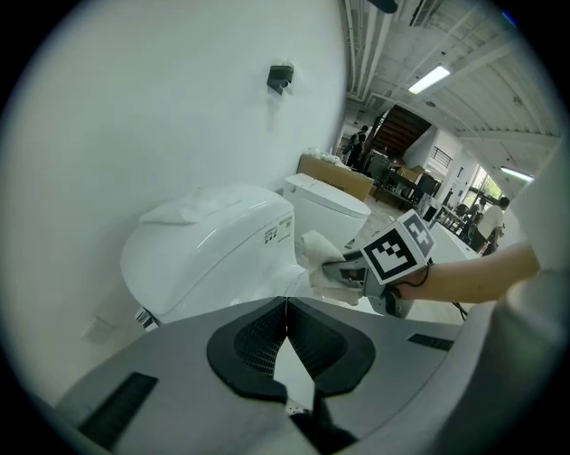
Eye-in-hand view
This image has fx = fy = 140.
Q: I'm wondering how far the cloth near [316, 250] is from the point at [284, 159].
A: 95.7cm
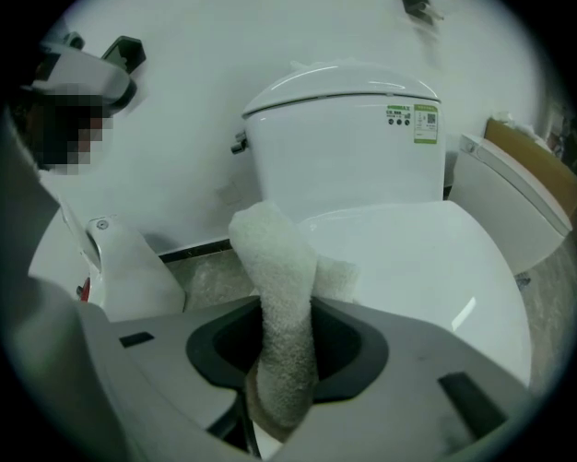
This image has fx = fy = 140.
Q: I'm wondering how far the cloth near [274, 263] is from the point at [258, 172].
A: 18.2cm
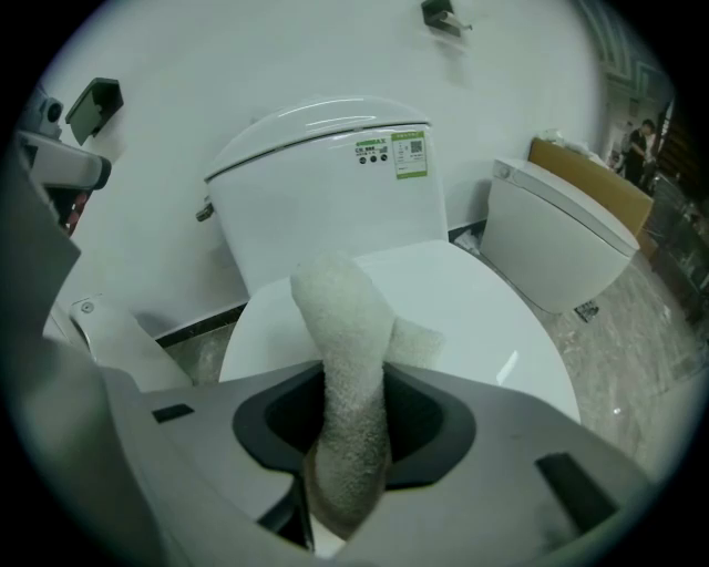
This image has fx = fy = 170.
Q: I'm wondering how far the white cloth near [339, 322] is from the point at [456, 189].
A: 90.5cm
